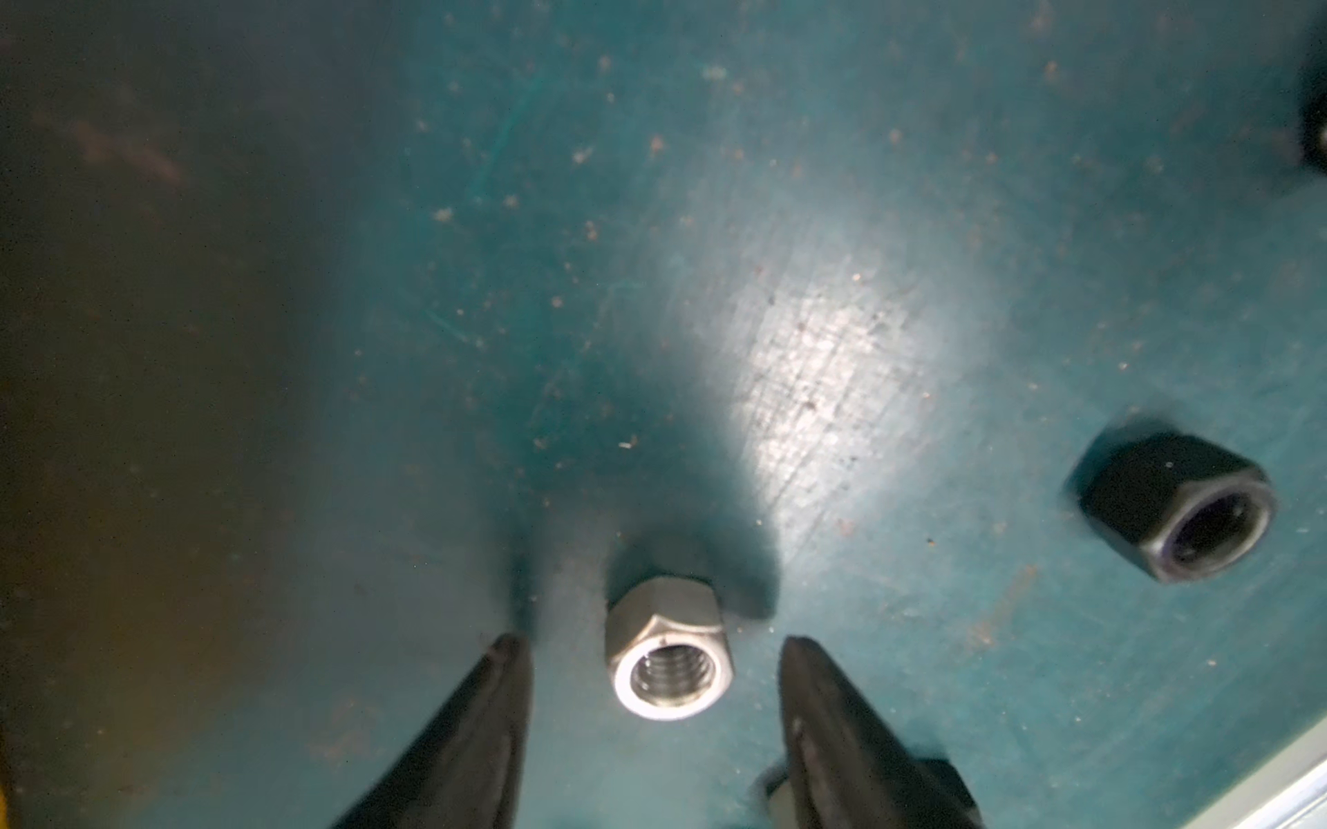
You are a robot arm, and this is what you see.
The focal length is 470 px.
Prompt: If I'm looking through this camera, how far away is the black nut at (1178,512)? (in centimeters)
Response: 8.3

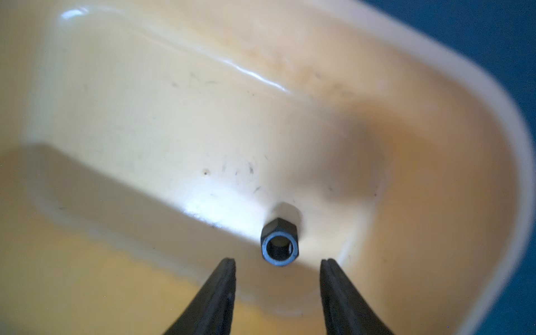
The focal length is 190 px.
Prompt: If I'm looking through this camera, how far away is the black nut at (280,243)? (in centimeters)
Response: 12.9

